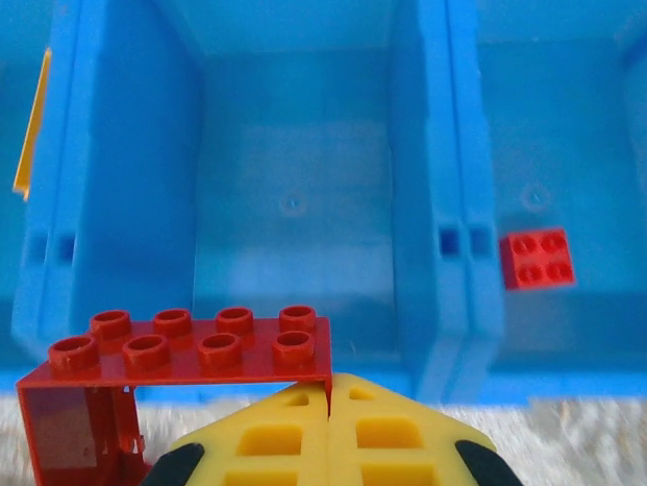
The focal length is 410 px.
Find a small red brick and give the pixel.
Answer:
[537,260]

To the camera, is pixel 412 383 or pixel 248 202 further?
pixel 248 202

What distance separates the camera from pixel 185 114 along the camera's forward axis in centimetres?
24.7

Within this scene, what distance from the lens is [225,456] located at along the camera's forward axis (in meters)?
0.060

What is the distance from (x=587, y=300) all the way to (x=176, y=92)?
27.0 centimetres

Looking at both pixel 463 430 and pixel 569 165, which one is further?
pixel 569 165

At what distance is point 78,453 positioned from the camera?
0.094m

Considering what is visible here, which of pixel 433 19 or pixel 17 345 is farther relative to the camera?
pixel 17 345

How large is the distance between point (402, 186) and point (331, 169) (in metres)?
0.059

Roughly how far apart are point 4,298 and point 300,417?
28.0cm

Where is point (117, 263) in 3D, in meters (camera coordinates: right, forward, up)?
(-0.089, 0.175, -0.009)

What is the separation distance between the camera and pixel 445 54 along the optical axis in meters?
0.156

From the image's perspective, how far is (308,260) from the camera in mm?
254

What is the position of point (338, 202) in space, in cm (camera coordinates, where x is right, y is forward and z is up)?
(0.9, 25.9, 2.5)

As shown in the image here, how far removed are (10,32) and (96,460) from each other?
0.935ft

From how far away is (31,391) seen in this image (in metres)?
0.083

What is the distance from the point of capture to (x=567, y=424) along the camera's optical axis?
22.9cm

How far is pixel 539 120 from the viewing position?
10.26 inches
